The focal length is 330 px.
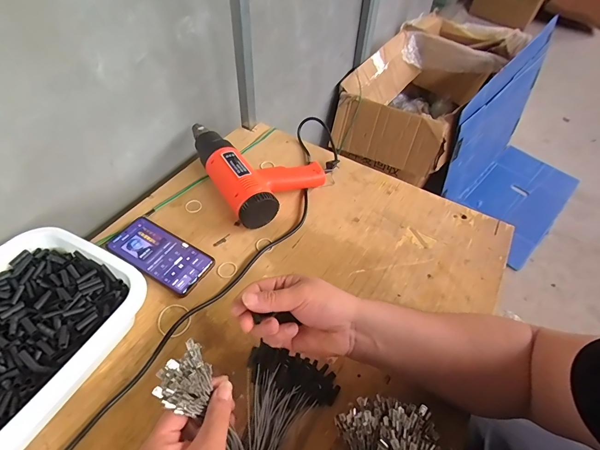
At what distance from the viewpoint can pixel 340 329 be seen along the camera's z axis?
0.358 metres

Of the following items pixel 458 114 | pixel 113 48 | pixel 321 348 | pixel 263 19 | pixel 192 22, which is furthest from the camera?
pixel 458 114

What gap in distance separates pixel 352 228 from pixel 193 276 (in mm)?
274

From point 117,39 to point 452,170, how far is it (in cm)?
127.4

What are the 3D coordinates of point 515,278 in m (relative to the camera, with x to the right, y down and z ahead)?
(0.868, 0.216, 1.339)

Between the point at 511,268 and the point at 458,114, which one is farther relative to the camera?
the point at 511,268

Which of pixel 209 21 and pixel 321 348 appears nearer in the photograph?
pixel 321 348

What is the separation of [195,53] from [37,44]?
0.287 m

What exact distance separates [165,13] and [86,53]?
15.8 cm

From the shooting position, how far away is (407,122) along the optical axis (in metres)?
1.265

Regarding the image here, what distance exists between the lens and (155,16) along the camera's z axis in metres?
0.555

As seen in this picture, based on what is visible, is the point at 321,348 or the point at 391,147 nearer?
the point at 321,348

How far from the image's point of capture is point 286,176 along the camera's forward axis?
60.8 centimetres

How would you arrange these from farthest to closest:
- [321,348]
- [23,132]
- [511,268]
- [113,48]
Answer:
[511,268] > [113,48] > [23,132] > [321,348]

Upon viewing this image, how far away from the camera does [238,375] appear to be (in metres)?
0.423

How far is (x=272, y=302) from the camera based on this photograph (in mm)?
348

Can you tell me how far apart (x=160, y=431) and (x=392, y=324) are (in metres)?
0.248

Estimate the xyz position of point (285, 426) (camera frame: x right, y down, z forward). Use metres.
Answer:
(-0.017, 0.234, 0.386)

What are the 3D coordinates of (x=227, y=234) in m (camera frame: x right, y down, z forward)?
(-0.123, 0.017, 0.565)

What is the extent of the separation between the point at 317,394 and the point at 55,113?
1.741 feet

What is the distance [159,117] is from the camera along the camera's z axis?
63.6 cm

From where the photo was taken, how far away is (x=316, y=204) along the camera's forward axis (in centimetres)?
61.0

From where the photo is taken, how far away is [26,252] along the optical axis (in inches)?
17.62
